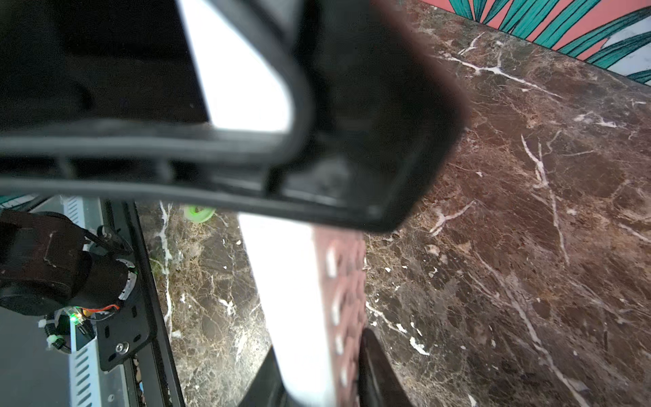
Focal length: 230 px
farther one between the point at column 235, row 260 and the point at column 429, row 394:
point at column 235, row 260
depth to the point at column 566, row 61 (cm):
35.6
nearest pick (the point at column 154, row 263, the point at column 452, row 24):
point at column 154, row 263
real distance the point at column 566, row 61 to the point at column 78, row 311 (cm):
81.1
